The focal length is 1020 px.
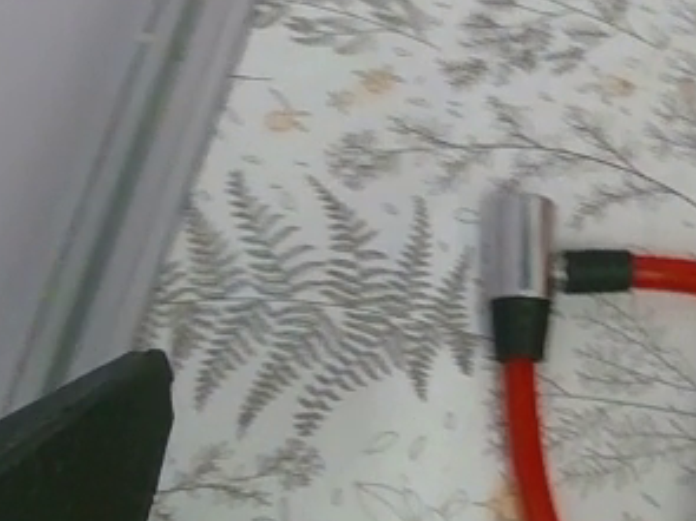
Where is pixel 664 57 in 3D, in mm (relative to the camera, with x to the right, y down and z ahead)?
(131, -84, 406)

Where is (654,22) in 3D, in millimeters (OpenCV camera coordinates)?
(129, -100, 411)

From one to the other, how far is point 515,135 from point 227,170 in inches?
4.49

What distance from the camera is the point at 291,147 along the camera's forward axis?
1.330 ft

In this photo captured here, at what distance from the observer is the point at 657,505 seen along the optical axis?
359 millimetres

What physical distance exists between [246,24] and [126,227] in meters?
0.096

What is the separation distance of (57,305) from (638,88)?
243 mm

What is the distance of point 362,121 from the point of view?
1.334 ft

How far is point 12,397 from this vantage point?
1.287 ft

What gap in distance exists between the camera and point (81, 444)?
122mm

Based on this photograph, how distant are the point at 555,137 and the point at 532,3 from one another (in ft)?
0.201

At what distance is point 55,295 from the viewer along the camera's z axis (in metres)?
0.399

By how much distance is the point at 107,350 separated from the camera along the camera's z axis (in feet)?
1.276

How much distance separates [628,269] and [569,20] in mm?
115

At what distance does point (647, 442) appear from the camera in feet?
1.196

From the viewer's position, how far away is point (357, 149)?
0.403 metres

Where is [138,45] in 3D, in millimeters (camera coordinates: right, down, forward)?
(-83, -87, 424)

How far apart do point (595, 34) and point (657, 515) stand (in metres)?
0.194
